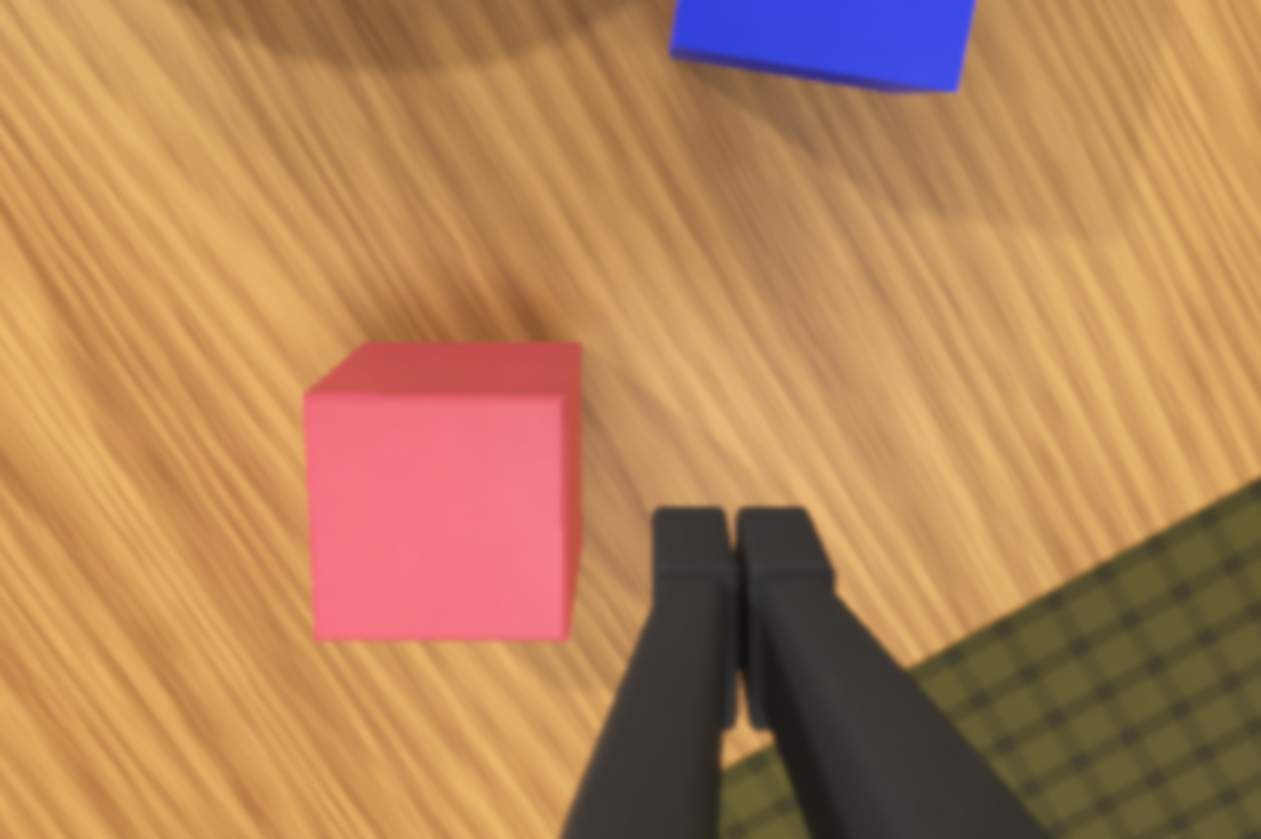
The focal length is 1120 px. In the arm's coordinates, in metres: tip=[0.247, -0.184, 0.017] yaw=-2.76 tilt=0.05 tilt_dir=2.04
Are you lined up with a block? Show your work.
Block: pixel (447, 492)
Spot straight below the gripper: (693, 372)
Offset right in the image ≈ -0.046 m
Offset up in the image ≈ -0.011 m
Image right, in the arm's axes = (cos(yaw), sin(yaw)) = (cos(-2.76), sin(-2.76)) = (-0.928, -0.372)
Image up, in the arm's axes = (-sin(yaw), cos(yaw)) = (0.372, -0.928)
Move = offset right × image right + offset up × image up = -0.046 × (-0.928, -0.372) + (-0.011) × (0.372, -0.928) = (0.039, 0.027) m
New position = tip + move = (0.247, -0.184) + (0.039, 0.027) = (0.286, -0.157) m
Length of the move = √(0.039² + 0.027²) = 0.047 m
Lined up (within 0.02 m)? 0.047 ≥ 0.02, so no
